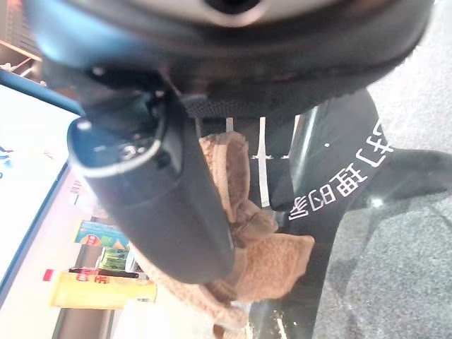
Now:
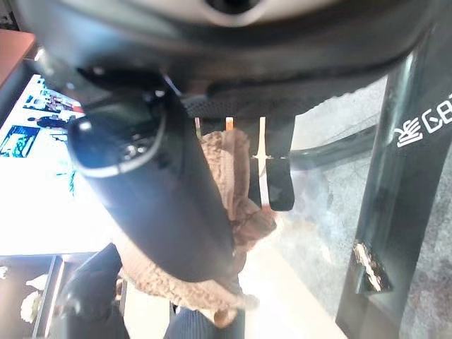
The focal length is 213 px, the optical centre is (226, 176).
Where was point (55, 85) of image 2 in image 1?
on the gripper
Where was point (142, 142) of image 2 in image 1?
moved
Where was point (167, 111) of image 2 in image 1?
on the gripper
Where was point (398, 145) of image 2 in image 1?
[290, 219]
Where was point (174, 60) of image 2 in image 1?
on the gripper
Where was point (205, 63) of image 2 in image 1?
on the gripper
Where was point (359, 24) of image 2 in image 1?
on the gripper
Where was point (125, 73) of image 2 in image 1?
on the gripper
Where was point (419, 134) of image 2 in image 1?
[306, 211]
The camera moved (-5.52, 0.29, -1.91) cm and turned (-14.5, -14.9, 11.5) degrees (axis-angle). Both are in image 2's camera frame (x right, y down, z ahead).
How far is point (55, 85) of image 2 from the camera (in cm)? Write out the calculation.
Match in image 1: it moves with the camera, so can't triangulate
Depth by eye ≈ 5.6 cm
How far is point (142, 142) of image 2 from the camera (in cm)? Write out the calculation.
Match in image 1: it moved, so can't triangulate
Depth by eye ≈ 6.3 cm
